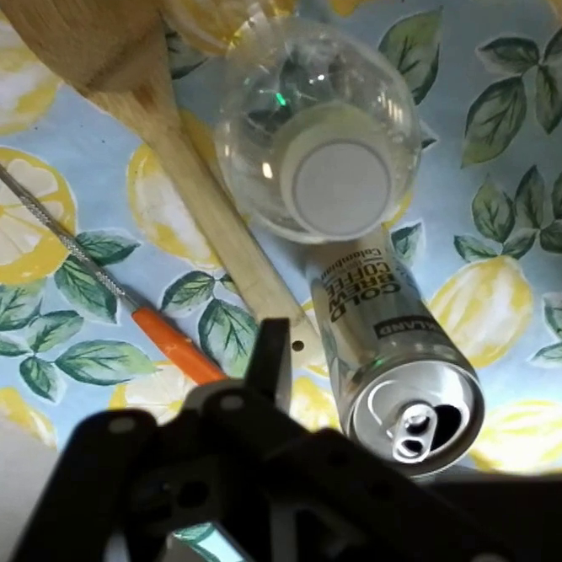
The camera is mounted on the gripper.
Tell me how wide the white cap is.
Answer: 27 millimeters, roughly.
